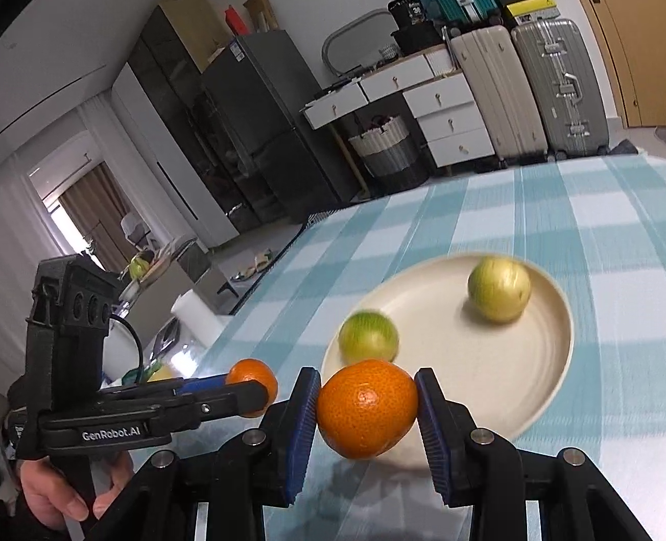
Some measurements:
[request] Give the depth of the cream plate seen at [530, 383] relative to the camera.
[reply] About 17.2 centimetres.
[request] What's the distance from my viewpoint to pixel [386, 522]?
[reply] About 15.1 centimetres.
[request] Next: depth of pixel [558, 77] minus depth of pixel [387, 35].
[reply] About -70.1 centimetres.
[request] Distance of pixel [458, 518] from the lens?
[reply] About 13.1 centimetres.
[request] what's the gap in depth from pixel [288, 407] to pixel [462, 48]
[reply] About 108.9 centimetres.
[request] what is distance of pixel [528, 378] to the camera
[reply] About 17.6 centimetres.
